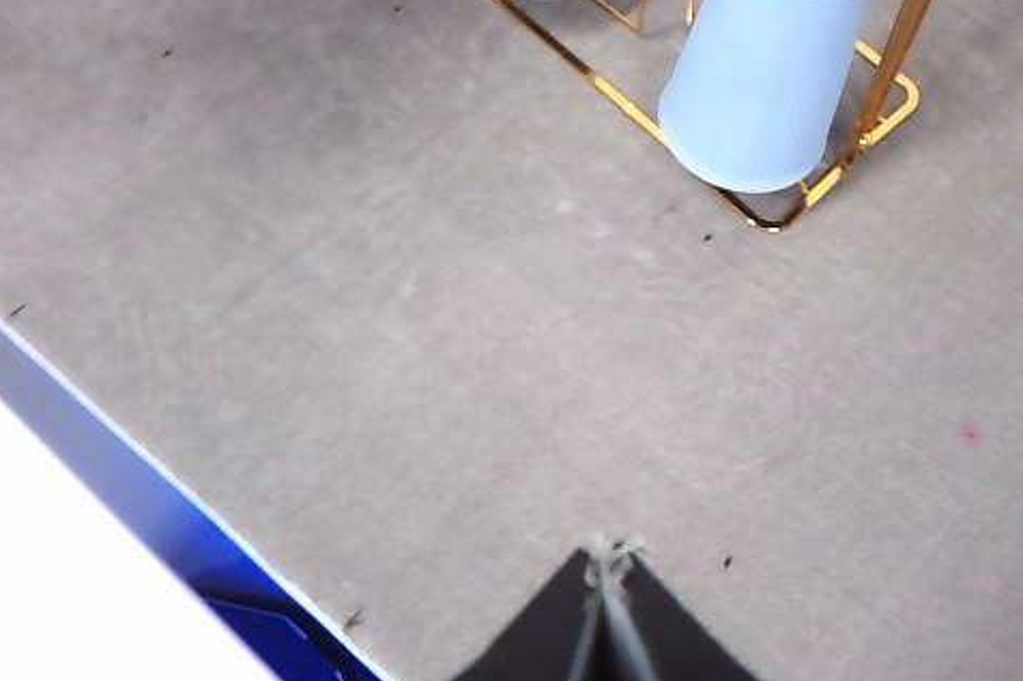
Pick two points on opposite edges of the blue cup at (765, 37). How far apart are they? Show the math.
True size ~ 6.5 cm
Edges: (698, 17), (850, 62)
Size in the image = sqrt((850 - 698)**2 + (62 - 17)**2) = 159 px
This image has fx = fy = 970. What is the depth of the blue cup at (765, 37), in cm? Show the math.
Distance from the camera = focal length * true size / size in the image = 970 * 6.5 / 159 = 39.7 cm
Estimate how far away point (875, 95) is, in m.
0.468
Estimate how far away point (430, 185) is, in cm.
48.9
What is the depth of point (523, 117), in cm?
50.8
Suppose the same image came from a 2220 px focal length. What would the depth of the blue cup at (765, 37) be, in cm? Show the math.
Distance from the camera = focal length * true size / size in the image = 2220 * 6.5 / 159 = 90.8 cm
